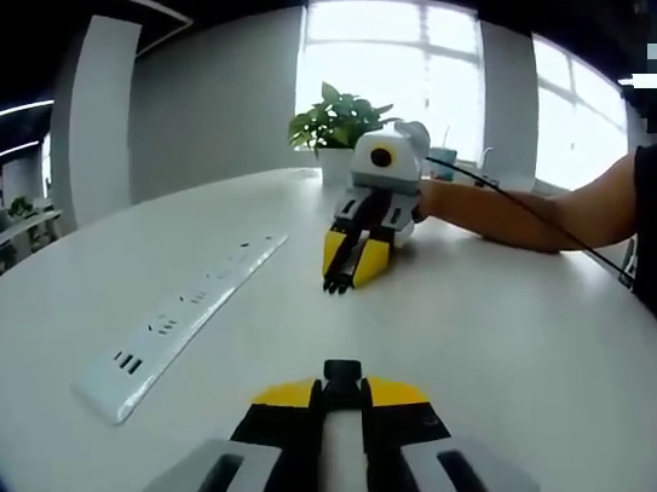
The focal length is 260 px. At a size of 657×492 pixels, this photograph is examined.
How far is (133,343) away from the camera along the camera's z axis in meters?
0.14

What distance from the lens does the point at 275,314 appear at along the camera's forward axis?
185 millimetres

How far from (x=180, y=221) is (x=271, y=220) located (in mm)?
183

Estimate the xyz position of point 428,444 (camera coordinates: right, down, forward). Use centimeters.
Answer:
(2.8, 5.5, 5.2)

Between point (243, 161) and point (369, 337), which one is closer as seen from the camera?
point (369, 337)

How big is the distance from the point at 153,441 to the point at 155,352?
71 mm

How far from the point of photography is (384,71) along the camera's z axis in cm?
194.0

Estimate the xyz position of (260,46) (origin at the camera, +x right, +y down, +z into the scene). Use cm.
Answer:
(-67.6, -197.8, 189.8)

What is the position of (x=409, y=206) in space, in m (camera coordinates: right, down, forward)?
(0.088, -0.044, 0.267)

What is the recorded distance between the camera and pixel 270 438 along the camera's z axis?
0.196 feet

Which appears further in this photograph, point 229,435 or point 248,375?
point 248,375

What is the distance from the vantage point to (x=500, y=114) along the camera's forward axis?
1.77 metres

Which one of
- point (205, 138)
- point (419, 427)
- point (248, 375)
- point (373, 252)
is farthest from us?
point (205, 138)

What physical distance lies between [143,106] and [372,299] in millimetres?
3329

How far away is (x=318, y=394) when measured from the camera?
96 mm

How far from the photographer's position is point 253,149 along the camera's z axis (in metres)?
2.25

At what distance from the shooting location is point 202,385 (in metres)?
0.12

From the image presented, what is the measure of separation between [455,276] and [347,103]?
76.5 cm

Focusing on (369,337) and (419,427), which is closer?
(419,427)

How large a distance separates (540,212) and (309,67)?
2457 millimetres

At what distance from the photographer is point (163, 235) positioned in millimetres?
357

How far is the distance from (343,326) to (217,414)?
0.338ft

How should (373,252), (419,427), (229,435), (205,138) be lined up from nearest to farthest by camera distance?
(419,427), (229,435), (373,252), (205,138)
